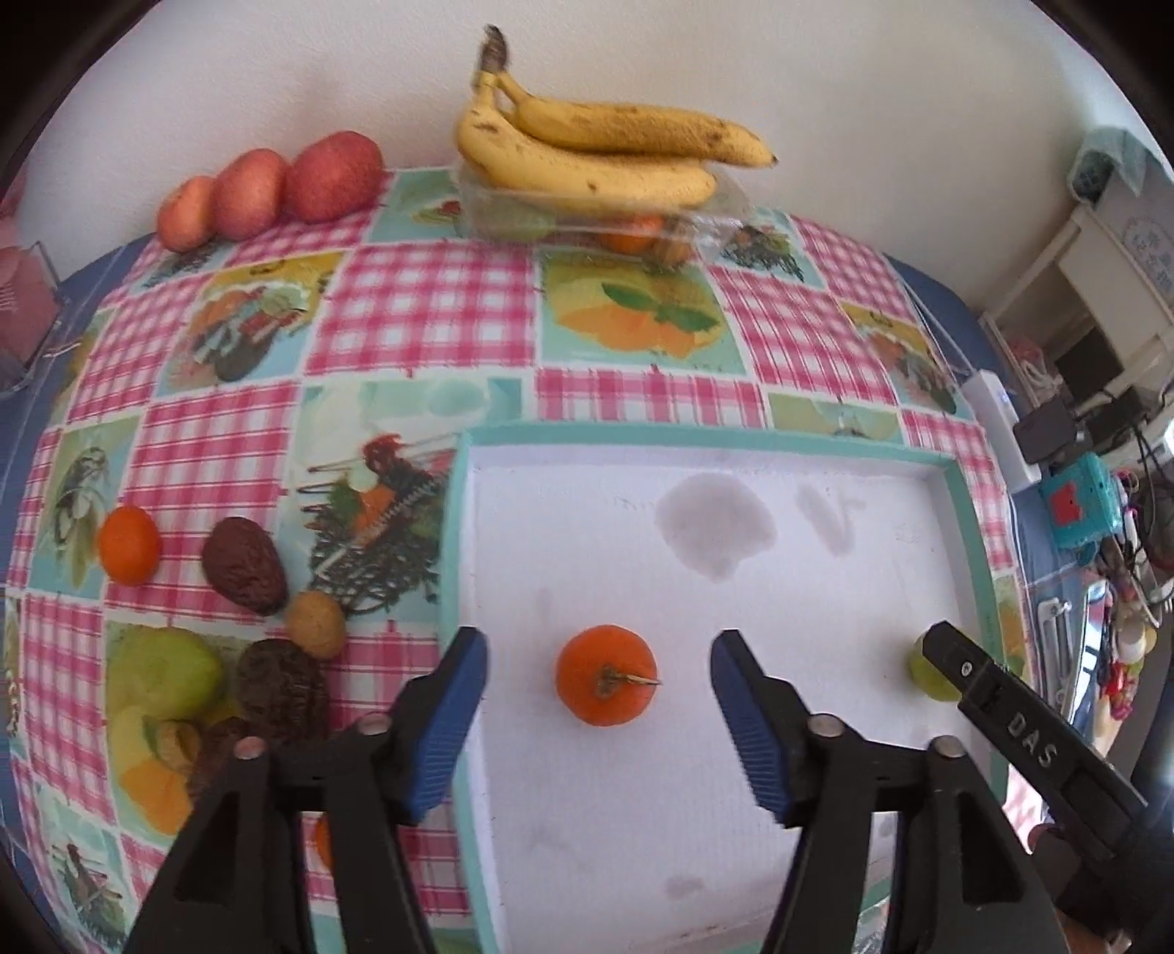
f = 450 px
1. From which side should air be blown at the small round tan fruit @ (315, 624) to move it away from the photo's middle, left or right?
Right
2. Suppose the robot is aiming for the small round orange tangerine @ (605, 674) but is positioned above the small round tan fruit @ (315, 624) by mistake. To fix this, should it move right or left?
Right
